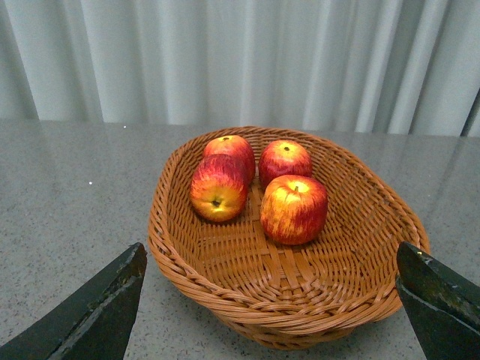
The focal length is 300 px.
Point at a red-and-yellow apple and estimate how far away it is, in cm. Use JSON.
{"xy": [294, 208], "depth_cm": 27.9}
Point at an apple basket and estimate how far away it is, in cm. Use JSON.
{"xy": [297, 296], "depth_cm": 25.6}
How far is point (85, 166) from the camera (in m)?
0.484
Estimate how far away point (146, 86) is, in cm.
66.5
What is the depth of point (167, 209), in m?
0.272
